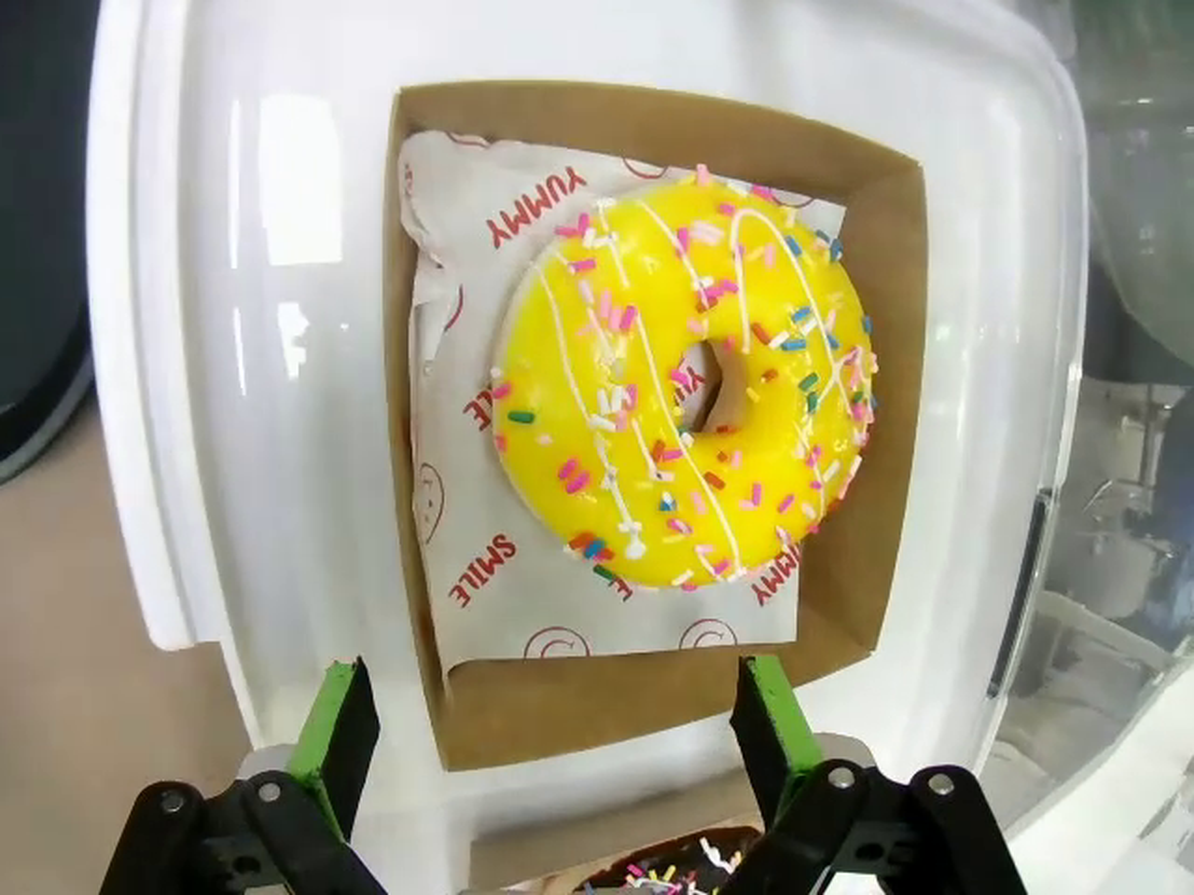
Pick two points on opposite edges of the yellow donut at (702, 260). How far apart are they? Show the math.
Actual size ≈ 8.9 cm
Opposite edges: (625, 198), (742, 576)
Size in pixels = √((742 - 625)² + (576 - 198)²) = 396 px
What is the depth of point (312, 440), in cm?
14.8
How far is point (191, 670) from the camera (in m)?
0.153
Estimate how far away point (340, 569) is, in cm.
15.8
